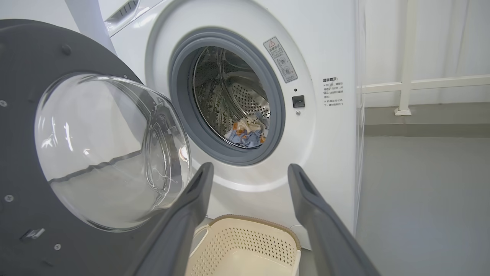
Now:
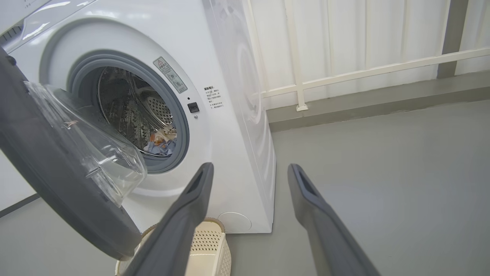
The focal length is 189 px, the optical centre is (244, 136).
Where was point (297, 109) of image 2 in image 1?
[396, 112]
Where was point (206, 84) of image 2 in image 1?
[328, 75]
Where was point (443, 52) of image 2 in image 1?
out of view
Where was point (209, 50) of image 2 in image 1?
[345, 29]
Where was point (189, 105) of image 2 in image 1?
[294, 98]
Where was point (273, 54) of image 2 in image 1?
[376, 43]
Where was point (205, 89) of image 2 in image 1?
[324, 81]
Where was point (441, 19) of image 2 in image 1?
out of view
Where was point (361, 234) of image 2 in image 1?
out of view
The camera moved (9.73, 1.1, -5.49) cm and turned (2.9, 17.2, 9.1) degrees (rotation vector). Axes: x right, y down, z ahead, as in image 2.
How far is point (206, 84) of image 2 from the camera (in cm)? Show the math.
Same point in image 1: (328, 75)
Lens distortion: small
With the camera's turn undone = (328, 75) rotated by (-2.9, -17.2, -9.1) degrees = (257, 82)
Parallax in x = 257 - 206 = 51 px
Pixels from centre = 257 - 244 = 13 px
Depth = (focal length * move right - pixels from centre * move ahead) / parallax = (189 * 9.73 - 13 * (-5.49)) / 51 = (1838.97 - (-71.37)) / 51 = 1910.34 / 51 = 37.5 cm
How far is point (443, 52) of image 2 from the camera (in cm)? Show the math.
Same point in image 1: out of view, so can't triangulate
Depth ~ 96.9 cm
